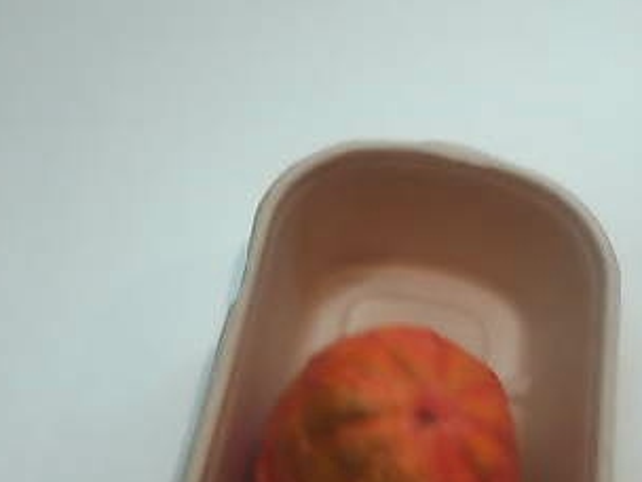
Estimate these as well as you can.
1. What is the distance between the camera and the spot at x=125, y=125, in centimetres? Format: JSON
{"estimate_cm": 35.4}
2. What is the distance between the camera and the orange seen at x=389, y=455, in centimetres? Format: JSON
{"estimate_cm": 22.8}
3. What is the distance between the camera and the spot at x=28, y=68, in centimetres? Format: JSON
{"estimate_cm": 36.3}
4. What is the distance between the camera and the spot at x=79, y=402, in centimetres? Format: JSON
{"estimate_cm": 30.5}
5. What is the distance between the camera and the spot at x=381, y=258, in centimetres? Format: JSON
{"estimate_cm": 32.7}
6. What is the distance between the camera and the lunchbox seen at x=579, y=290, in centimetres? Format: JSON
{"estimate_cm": 29.0}
